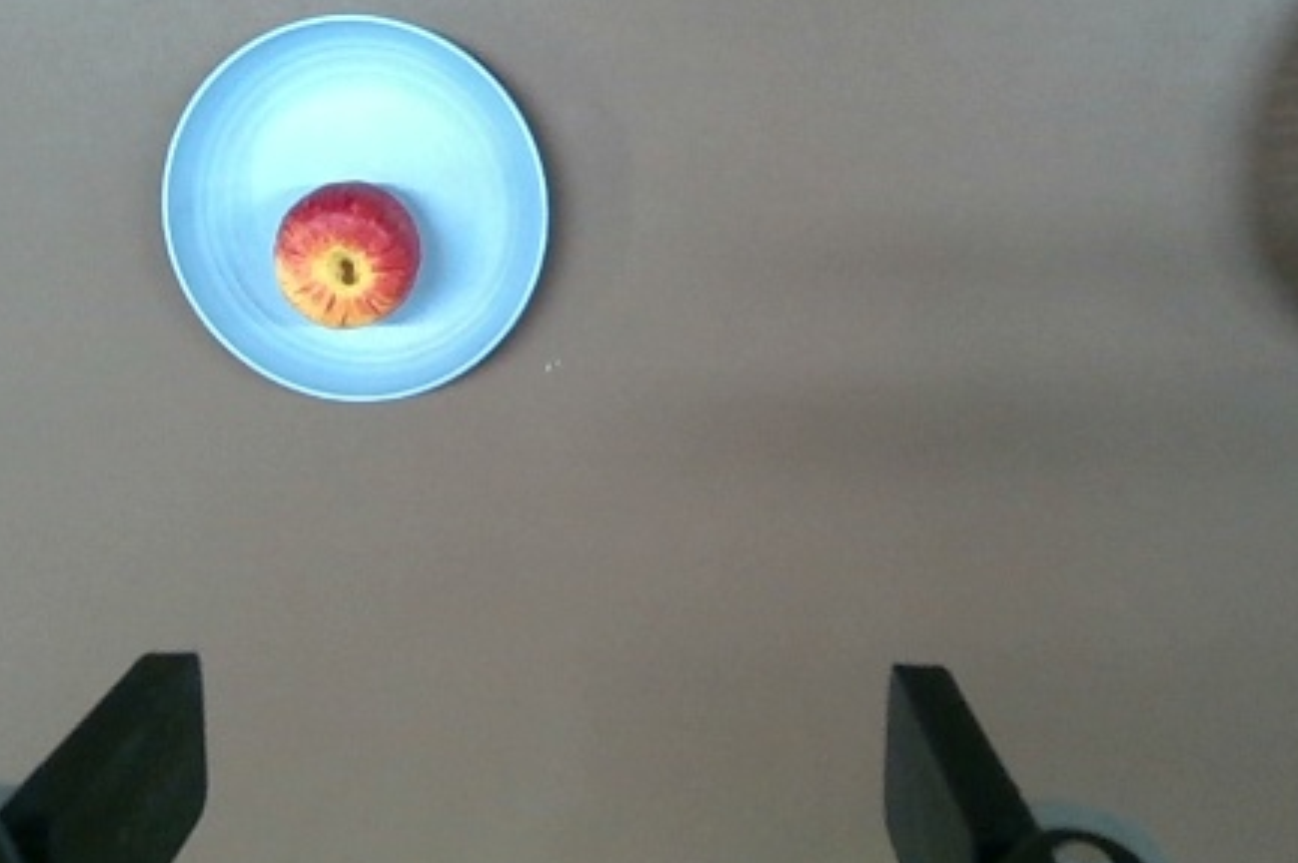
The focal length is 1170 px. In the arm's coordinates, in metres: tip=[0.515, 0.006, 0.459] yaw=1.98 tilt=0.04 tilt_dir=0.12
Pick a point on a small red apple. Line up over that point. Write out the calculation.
Small red apple: pixel (346, 259)
Going straight down, the gripper lands at: (612, 296)
Error right in the image ≈ -0.127 m
Error up in the image ≈ 0.029 m
Image right, in the arm's axes = (cos(yaw), sin(yaw)) = (cos(1.98), sin(1.98)) = (-0.398, 0.917)
Image up, in the arm's axes = (-sin(yaw), cos(yaw)) = (-0.917, -0.398)
Move = error right × image right + error up × image up = -0.127 × (-0.398, 0.917) + 0.029 × (-0.917, -0.398) = (0.024, -0.128) m
Target = tip + move = (0.515, 0.006) + (0.024, -0.128) = (0.539, -0.122) m
Length of the move = √(0.024² + (-0.128)²) = 0.130 m
Lined up before the move (within 0.02 m)? 0.130 ≥ 0.02, so no
